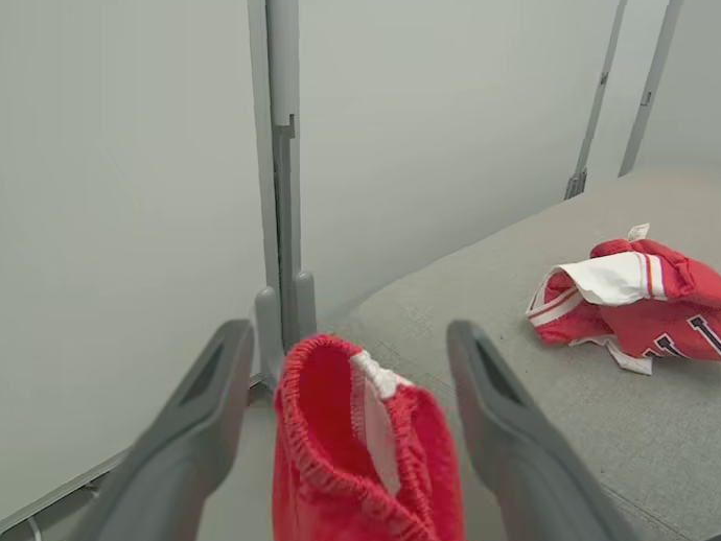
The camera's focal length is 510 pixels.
### how wide the garment is? A rough figure will do. Use a full sentence.
The real width of the garment is roughly 14 cm.

### What's the camera depth reading for the garment? A rough figure will do. Use a full sentence.
Seen from the camera, the garment lies at a depth of 44 cm.

